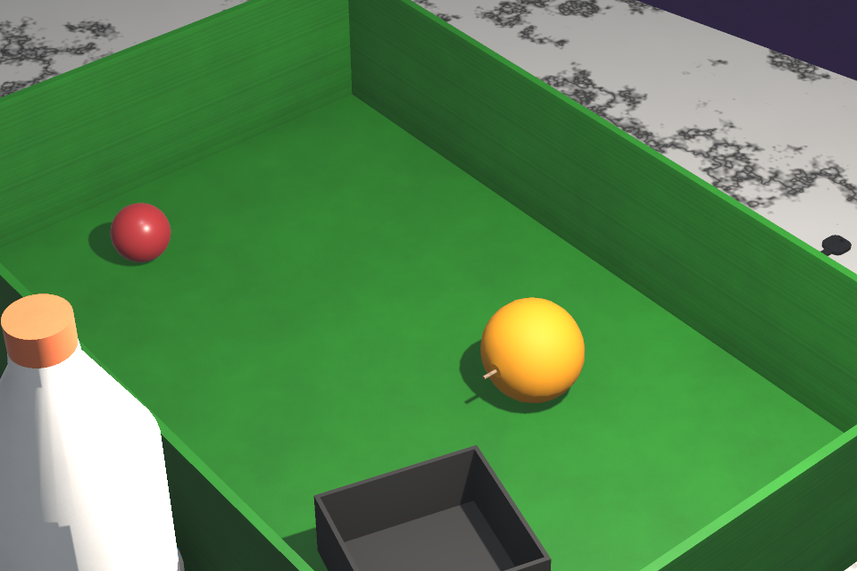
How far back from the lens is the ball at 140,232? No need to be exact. 1.2 meters
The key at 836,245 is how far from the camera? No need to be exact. 1.3 meters
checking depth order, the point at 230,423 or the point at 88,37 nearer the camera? the point at 230,423
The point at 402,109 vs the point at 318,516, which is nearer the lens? the point at 318,516
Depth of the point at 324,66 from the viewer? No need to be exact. 1.4 meters
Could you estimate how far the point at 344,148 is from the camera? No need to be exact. 1.4 meters
